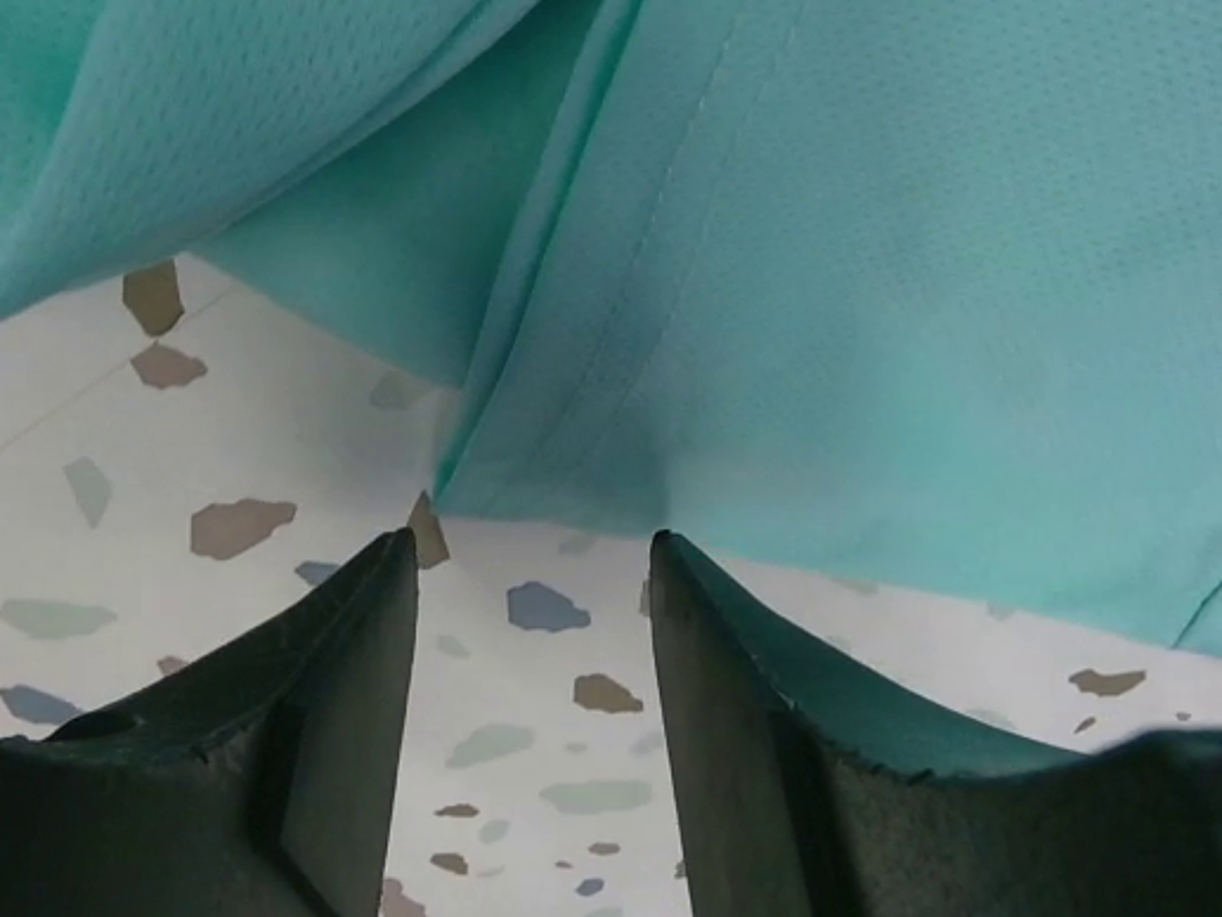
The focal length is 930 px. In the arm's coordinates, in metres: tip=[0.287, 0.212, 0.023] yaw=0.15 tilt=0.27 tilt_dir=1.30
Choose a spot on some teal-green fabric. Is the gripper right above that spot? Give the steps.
Teal-green fabric: at (816, 204)
Where the gripper would land: (521, 496)
Gap right in the picture ≈ 0.042 m
Gap up in the picture ≈ 0.052 m
Picture right, in the arm's axes = (cos(yaw), sin(yaw)) = (cos(0.15), sin(0.15)) = (0.989, 0.149)
Picture up, in the arm's axes = (-sin(yaw), cos(yaw)) = (-0.149, 0.989)
Move = gap right × picture right + gap up × picture up = 0.042 × (0.989, 0.149) + 0.052 × (-0.149, 0.989) = (0.034, 0.058) m
Goal = tip + move = (0.287, 0.212) + (0.034, 0.058) = (0.321, 0.270) m
Length of the move = √(0.034² + 0.058²) = 0.067 m
Lined up (within 0.02 m)? 0.067 ≥ 0.02, so no
